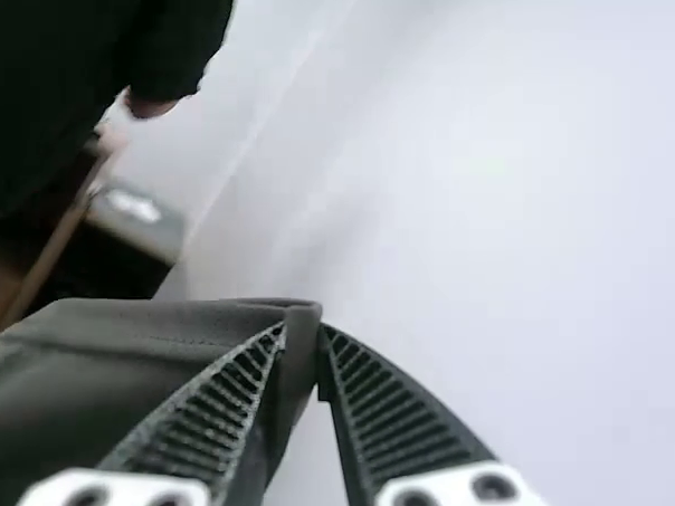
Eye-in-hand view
Report the depth value at pixel (396, 39). Tell me briefly.
The photo places pixel (396, 39) at a depth of 1232 millimetres.

Which object lies further away from the lens, pixel (203, 216) or pixel (591, 94)? Tell me briefly.
For pixel (203, 216) versus pixel (591, 94), the deeper object is pixel (203, 216).

What depth would a depth sensor at the camera report for pixel (635, 469)? Use a full sentence.
From the viewpoint of this photo, pixel (635, 469) is 466 millimetres away.

